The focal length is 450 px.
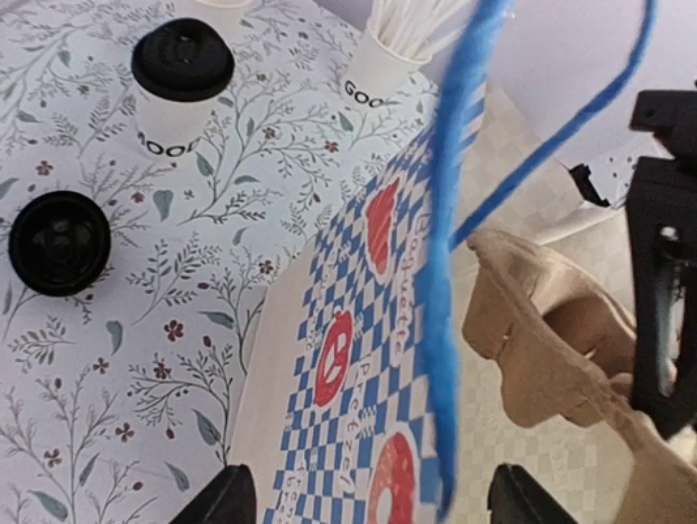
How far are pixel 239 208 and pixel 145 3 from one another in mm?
340

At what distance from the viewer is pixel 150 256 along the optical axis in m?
0.36

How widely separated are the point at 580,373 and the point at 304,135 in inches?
16.98

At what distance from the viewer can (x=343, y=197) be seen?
484mm

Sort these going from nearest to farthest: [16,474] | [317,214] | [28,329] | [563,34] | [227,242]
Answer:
1. [16,474]
2. [28,329]
3. [227,242]
4. [317,214]
5. [563,34]

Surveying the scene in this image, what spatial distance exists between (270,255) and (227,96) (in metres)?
0.20

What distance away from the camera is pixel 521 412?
6.12 inches

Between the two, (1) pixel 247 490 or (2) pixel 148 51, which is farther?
(2) pixel 148 51

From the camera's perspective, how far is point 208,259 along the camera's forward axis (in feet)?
1.26

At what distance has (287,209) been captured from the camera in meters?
0.45

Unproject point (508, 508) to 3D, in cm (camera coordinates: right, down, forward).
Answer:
(3.4, 5.4, 8.3)

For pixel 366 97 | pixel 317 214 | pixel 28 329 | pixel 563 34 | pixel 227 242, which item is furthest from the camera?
pixel 563 34

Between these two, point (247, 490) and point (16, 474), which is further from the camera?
point (16, 474)

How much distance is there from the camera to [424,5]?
1.451 ft

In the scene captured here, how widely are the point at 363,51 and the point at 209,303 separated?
0.33m

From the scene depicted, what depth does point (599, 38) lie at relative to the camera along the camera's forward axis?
554 mm

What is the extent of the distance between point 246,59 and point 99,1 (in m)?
0.22

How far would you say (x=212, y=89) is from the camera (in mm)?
327

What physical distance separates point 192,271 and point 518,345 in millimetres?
297

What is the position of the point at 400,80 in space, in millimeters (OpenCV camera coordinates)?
(61, -219, 505)

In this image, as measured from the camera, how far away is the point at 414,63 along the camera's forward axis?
0.47 metres

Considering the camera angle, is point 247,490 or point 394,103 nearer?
point 247,490

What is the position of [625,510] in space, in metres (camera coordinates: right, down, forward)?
(0.080, 0.073, 0.098)
